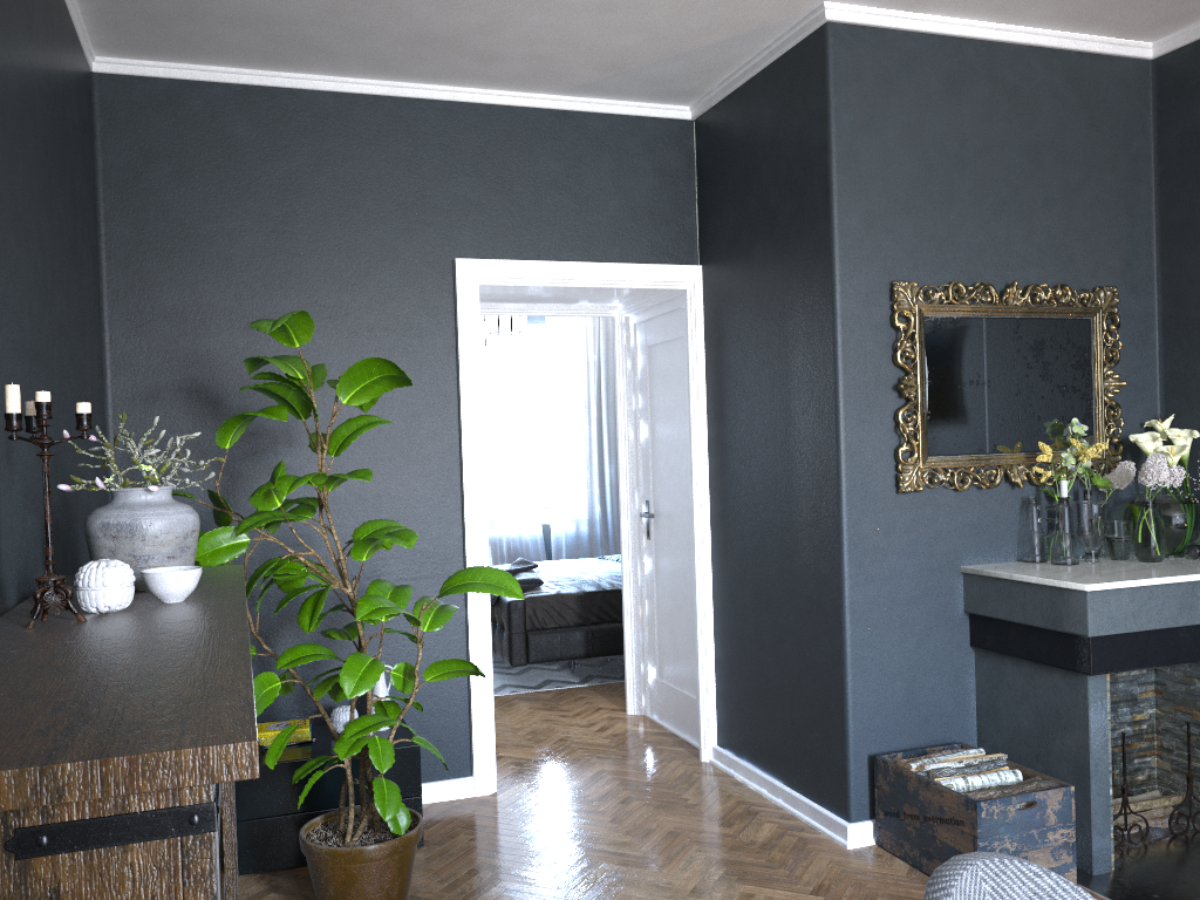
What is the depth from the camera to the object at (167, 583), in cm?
208.1
